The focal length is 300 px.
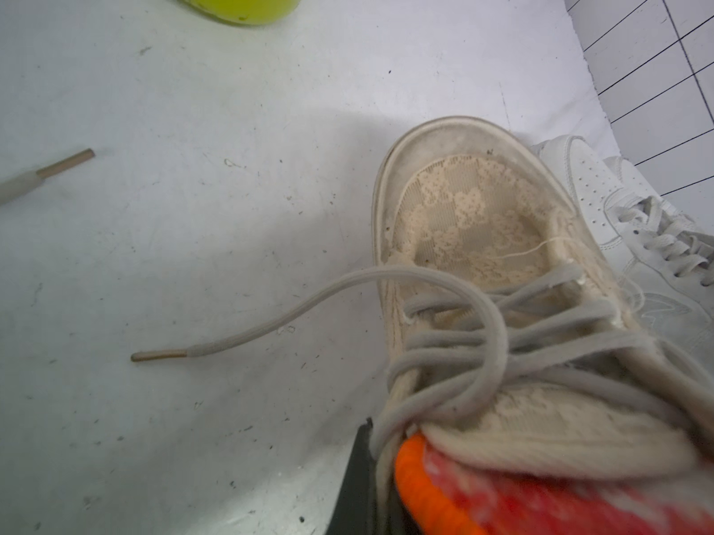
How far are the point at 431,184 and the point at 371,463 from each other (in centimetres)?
10.9

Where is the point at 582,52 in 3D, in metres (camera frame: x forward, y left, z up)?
(0.448, -0.351, 0.314)

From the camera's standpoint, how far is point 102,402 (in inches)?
4.42

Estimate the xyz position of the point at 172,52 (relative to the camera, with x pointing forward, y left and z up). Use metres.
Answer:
(0.152, 0.089, 0.099)

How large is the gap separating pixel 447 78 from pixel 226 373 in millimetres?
272

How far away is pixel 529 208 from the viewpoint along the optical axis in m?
0.13

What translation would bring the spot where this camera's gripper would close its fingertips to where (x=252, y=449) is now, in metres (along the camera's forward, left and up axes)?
(0.035, 0.049, -0.021)

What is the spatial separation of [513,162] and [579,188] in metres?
0.14

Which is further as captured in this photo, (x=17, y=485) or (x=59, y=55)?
(x=59, y=55)

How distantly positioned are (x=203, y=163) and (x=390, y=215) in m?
0.09

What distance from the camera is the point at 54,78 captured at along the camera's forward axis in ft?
0.42

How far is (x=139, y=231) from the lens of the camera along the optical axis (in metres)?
0.13

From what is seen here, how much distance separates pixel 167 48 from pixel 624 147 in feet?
2.12

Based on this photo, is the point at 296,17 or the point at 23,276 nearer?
the point at 23,276

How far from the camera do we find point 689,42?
406 mm

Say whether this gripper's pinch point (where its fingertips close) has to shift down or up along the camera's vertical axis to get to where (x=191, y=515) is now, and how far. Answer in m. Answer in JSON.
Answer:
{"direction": "down", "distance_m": 0.036}

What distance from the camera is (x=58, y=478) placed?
10.3cm

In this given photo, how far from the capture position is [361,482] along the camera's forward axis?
0.07 m

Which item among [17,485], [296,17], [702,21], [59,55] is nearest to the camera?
[17,485]

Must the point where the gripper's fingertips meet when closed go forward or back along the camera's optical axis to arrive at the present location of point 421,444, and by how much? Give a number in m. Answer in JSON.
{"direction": "back", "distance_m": 0.025}

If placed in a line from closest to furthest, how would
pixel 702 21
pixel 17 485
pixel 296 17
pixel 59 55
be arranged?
1. pixel 17 485
2. pixel 59 55
3. pixel 296 17
4. pixel 702 21

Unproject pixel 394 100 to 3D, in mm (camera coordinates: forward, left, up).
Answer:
(221, -29, 115)

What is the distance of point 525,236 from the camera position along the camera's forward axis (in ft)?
0.43

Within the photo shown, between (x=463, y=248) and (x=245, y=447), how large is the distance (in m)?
0.12

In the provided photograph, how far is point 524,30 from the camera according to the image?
36.3cm

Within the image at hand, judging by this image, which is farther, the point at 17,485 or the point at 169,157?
the point at 169,157

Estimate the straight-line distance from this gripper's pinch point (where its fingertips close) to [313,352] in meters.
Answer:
0.06
